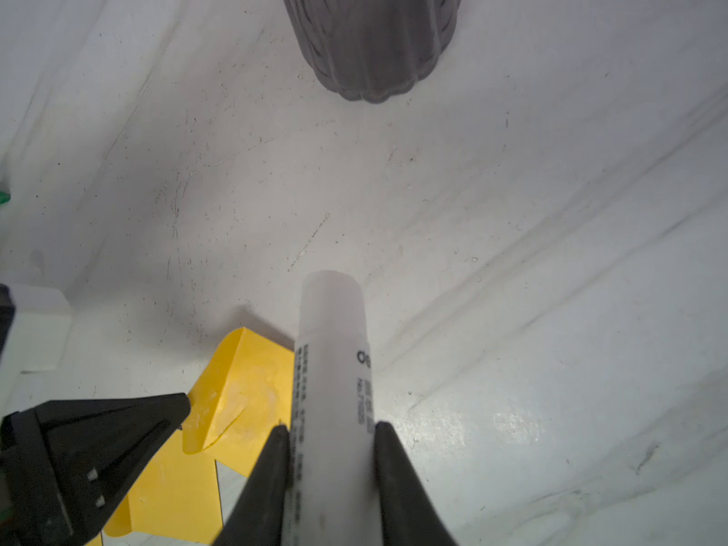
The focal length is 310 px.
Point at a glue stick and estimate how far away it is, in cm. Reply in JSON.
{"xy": [332, 497], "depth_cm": 6.8}
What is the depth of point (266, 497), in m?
0.064
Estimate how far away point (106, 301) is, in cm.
31.1
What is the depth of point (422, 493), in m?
0.063
